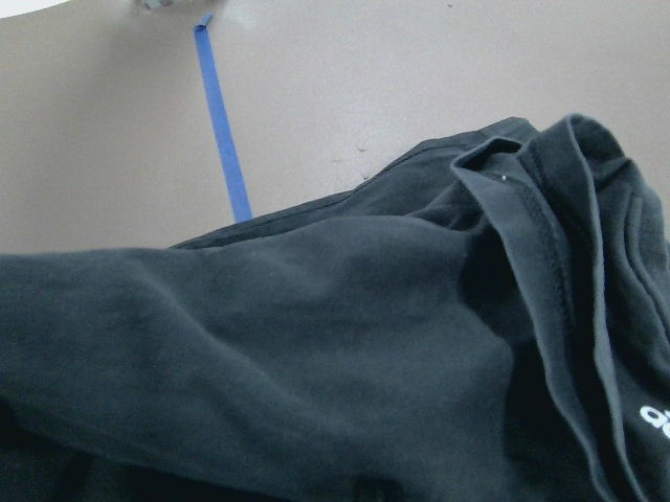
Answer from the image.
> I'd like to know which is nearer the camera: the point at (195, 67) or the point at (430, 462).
the point at (430, 462)
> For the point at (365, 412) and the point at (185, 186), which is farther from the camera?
the point at (185, 186)
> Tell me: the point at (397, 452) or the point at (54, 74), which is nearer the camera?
the point at (397, 452)
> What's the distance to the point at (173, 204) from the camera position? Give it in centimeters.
27.4 cm
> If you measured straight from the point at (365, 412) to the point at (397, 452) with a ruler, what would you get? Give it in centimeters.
1.7 cm
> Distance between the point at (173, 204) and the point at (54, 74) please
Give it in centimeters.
14.2 cm
